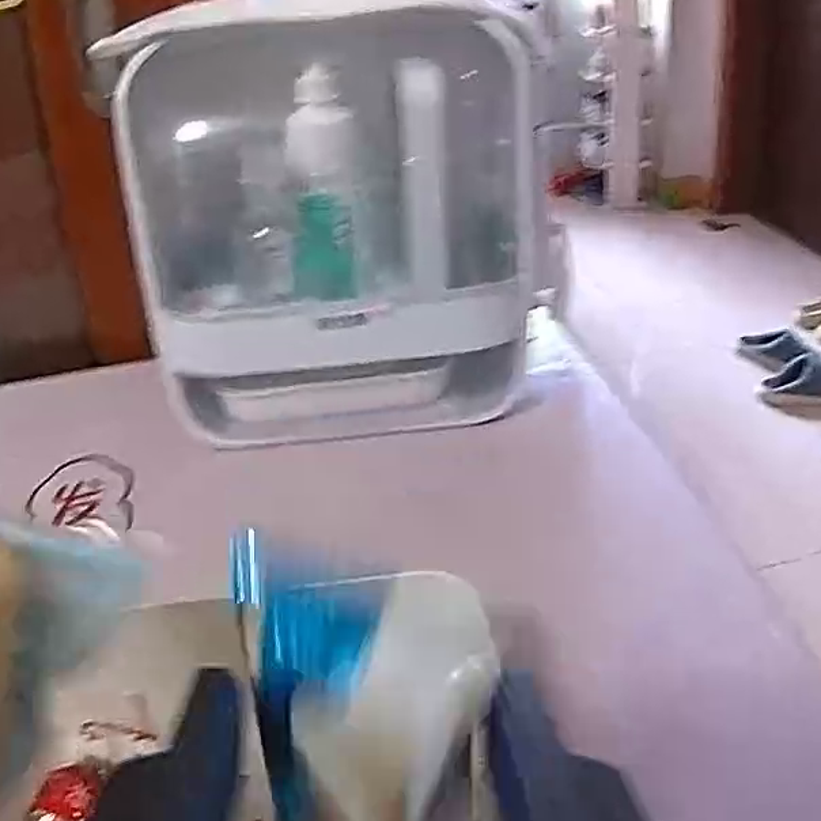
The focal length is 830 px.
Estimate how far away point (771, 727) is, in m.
0.353
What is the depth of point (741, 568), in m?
0.438
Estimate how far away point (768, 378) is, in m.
1.847
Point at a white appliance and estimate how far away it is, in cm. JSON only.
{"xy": [325, 148], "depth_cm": 48.2}
